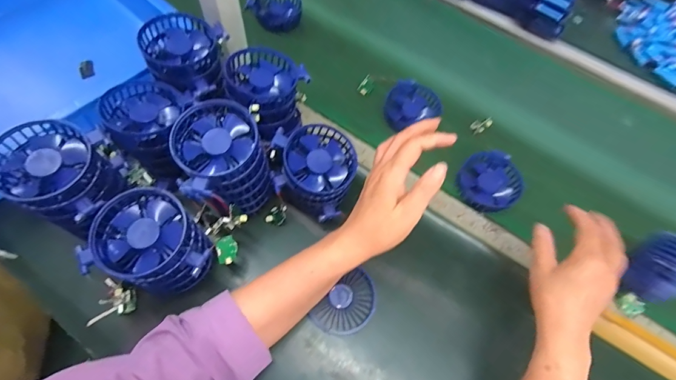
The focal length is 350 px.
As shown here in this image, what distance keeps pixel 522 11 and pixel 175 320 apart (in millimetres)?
772

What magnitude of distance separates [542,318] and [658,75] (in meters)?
0.600

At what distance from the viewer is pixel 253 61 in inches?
18.13

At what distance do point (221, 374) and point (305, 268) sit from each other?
13.2cm

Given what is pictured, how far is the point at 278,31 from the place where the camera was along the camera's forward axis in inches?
25.27

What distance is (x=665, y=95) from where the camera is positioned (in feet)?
2.074

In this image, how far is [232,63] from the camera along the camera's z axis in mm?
443

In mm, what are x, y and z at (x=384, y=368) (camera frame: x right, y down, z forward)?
(55, 214, 411)

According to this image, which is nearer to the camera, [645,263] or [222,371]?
[222,371]

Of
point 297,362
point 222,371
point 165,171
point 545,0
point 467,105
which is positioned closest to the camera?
point 222,371

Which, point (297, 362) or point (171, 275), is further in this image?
point (297, 362)

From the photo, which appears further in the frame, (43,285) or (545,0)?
(545,0)

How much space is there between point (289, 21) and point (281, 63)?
0.228 meters

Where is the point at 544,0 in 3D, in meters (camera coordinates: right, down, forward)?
(0.392, -0.361, 0.671)

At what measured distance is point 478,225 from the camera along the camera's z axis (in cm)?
49.5

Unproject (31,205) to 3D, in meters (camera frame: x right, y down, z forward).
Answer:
(-0.306, 0.016, 0.338)

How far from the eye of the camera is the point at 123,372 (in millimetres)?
263

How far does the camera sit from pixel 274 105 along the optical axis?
43.2cm

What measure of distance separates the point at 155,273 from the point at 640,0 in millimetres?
1030

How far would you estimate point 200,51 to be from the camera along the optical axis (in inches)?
17.09

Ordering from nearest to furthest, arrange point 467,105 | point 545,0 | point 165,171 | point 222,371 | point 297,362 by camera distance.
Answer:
1. point 222,371
2. point 297,362
3. point 165,171
4. point 545,0
5. point 467,105

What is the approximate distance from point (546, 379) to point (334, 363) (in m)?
0.217

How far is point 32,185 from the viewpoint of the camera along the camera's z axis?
0.339 metres
